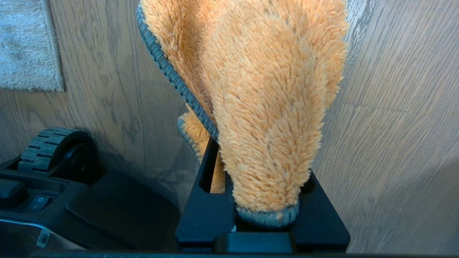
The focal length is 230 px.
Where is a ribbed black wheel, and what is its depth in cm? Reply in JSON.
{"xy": [56, 139], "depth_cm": 39.7}
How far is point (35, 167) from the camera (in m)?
0.372
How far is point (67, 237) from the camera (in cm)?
29.1
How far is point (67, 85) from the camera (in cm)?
43.5
